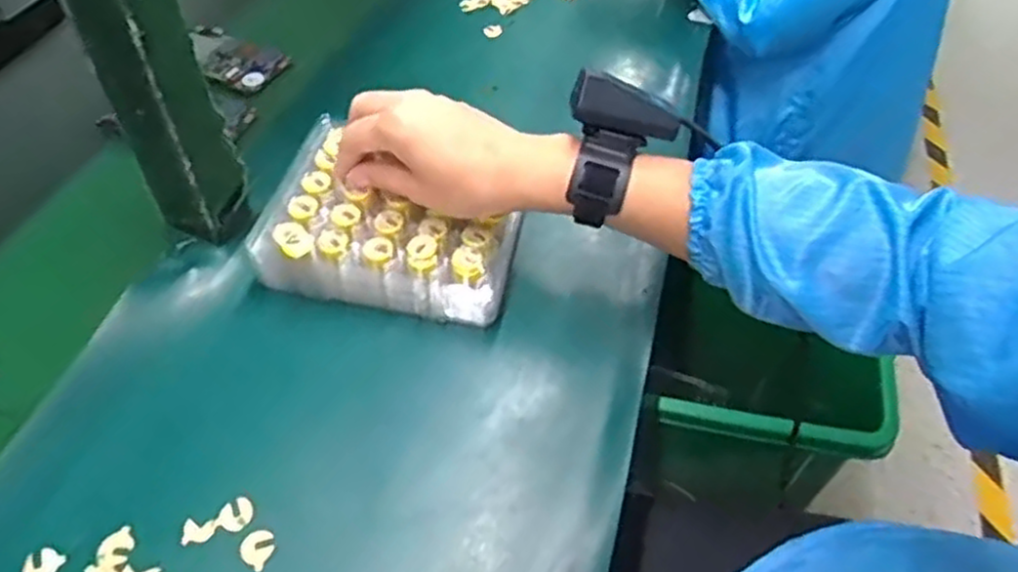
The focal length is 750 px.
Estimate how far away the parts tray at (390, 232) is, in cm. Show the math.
Endpoints: (274, 193), (500, 309)
Real size ≈ 18.6 cm
Size in the image = √((500 - 274)² + (309 - 193)²) = 254 px
Depth = focal length · real size / size in the image = 750 · 18.6 / 254 = 54.9 cm
